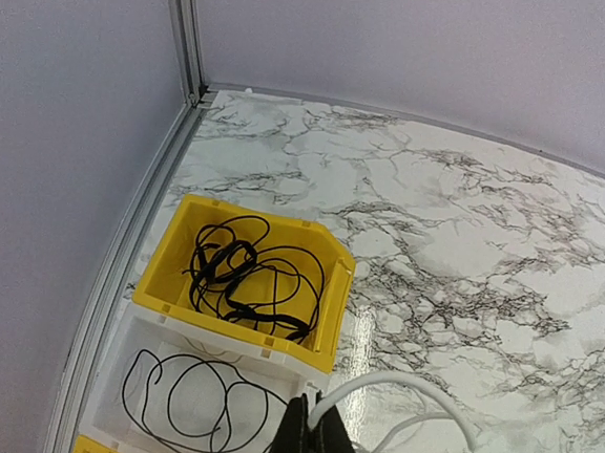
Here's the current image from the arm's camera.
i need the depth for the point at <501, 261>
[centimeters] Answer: Roughly 41 centimeters.
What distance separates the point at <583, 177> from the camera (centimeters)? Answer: It's roughly 51 centimeters from the lens.
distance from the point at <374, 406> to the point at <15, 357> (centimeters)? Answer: Straight line: 36 centimeters.
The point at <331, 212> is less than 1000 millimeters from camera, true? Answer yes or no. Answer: yes
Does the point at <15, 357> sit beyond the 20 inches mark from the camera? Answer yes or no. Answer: no
